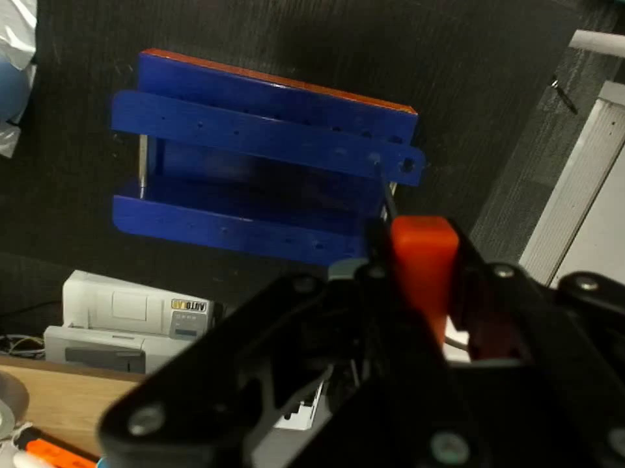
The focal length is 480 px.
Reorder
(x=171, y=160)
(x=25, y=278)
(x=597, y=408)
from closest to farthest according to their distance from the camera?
(x=597, y=408), (x=171, y=160), (x=25, y=278)

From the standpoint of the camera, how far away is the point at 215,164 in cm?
35.1

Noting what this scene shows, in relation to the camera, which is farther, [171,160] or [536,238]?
[536,238]

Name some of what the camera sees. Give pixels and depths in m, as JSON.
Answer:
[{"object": "orange handle", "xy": [425, 260], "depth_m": 0.143}]

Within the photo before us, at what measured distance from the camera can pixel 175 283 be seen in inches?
17.24

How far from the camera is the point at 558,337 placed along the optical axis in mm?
90

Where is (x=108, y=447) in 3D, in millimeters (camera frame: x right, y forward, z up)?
(-32, 77, -34)

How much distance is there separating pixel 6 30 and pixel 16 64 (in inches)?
0.87

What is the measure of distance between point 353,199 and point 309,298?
0.255 m

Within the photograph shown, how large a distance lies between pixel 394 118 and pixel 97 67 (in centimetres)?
22.1

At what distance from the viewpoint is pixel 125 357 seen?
138.0cm

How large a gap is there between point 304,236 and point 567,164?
1576 millimetres

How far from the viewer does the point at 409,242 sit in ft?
0.464

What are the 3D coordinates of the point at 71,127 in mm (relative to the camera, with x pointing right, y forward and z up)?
(-184, 374, 81)

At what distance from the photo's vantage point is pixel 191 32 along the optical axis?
349 millimetres

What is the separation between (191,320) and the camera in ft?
4.596

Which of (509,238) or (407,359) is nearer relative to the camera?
(407,359)

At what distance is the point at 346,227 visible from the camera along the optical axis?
1.096 feet
